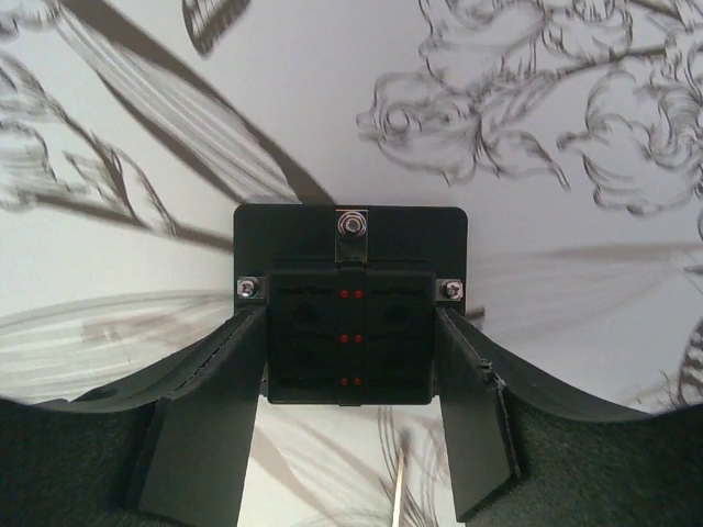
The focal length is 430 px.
**Question:** Which would the camera see as farther away: the spot at pixel column 293, row 360 or the spot at pixel column 405, row 492?
**Answer:** the spot at pixel column 405, row 492

**Question:** How far does the spot at pixel column 13, row 298 lie from the point of view of this shot?
**Answer:** about 0.16 m

**Question:** distance camera the spot at pixel column 475, row 199
**Answer:** about 0.17 m

**Question:** Length of the straight line joining the spot at pixel column 372, row 130 and the spot at pixel column 235, row 231?
**Answer:** about 0.06 m

